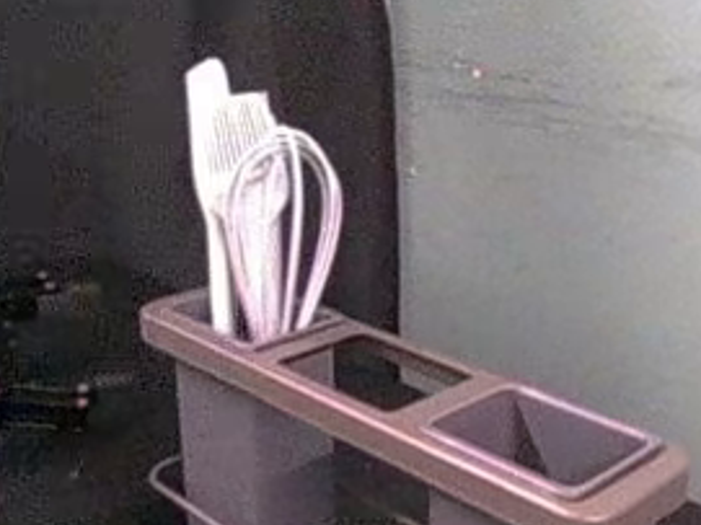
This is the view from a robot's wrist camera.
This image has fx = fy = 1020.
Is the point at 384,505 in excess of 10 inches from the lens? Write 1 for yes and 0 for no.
1
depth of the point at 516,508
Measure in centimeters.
29.8 centimeters
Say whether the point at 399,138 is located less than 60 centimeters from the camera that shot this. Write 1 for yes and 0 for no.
0
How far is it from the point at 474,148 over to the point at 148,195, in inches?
13.2 inches
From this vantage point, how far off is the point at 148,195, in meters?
1.057 meters
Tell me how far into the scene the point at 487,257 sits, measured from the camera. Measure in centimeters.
105.0 centimeters
